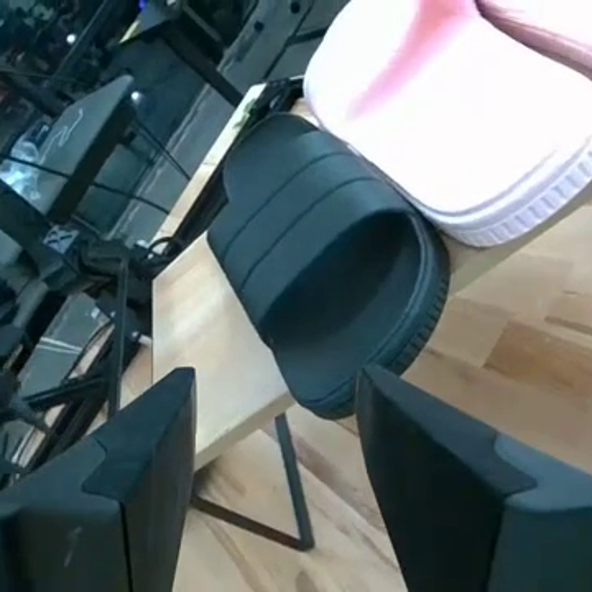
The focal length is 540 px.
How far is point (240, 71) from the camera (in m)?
3.738
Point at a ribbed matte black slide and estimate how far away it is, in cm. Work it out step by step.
Pixel: (329, 252)
Edges: (249, 314), (399, 191)
Size in pixels = sqrt((399 - 249)^2 + (314 - 191)^2) = 194 px
Actual size ≈ 8.9 cm
Distance from the camera = focal length * actual size / size in pixels = 540 * 8.9 / 194 = 24.8 cm
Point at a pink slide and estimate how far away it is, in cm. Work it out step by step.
Pixel: (476, 120)
Edges: (393, 180), (513, 41)
Size in pixels = sqrt((513 - 393)^2 + (180 - 41)^2) = 184 px
Actual size ≈ 8.3 cm
Distance from the camera = focal length * actual size / size in pixels = 540 * 8.3 / 184 = 24.4 cm
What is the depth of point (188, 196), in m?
0.928
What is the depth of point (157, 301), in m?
0.453
